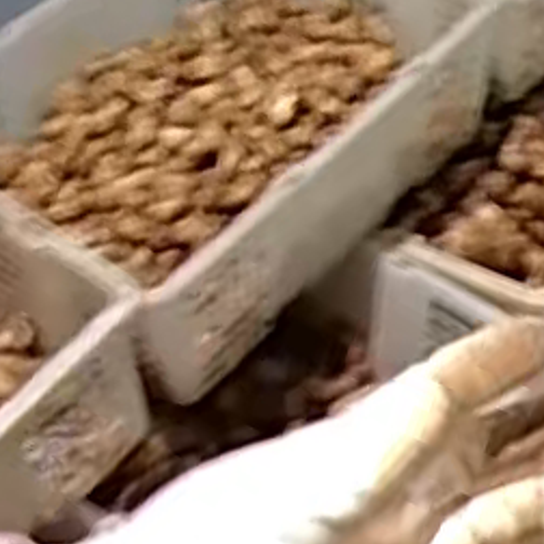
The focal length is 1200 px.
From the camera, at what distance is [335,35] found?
1125mm

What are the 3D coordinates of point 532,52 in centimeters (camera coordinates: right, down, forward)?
(26.2, -22.1, 119.4)

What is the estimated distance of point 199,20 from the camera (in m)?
1.181

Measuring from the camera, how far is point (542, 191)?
3.816 ft

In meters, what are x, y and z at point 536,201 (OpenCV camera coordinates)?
(0.259, -0.069, 1.165)

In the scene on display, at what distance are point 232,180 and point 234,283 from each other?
12.4cm

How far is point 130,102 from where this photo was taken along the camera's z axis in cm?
109.4

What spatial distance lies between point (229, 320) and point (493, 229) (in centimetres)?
29.9

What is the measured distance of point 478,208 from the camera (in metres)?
1.136

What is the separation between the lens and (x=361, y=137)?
98.1 centimetres

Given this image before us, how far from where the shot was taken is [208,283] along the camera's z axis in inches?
35.86

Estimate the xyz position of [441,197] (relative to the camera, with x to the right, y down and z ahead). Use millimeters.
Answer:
(162, -71, 1145)

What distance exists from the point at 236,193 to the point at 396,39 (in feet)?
0.793

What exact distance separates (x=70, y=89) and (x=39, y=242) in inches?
10.88

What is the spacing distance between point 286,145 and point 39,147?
0.212 m

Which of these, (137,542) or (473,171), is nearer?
(137,542)

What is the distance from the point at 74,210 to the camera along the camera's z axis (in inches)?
40.78

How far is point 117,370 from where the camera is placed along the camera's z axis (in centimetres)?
87.9

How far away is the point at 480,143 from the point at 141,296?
477mm
